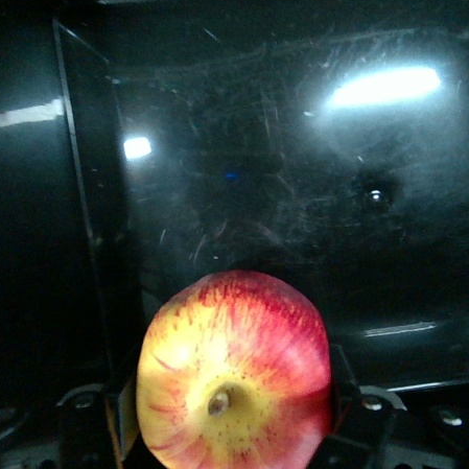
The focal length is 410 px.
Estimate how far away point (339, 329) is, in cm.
22.1
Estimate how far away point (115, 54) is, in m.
0.196
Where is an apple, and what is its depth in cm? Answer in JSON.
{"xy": [233, 369], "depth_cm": 12.4}
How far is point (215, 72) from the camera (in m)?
0.200
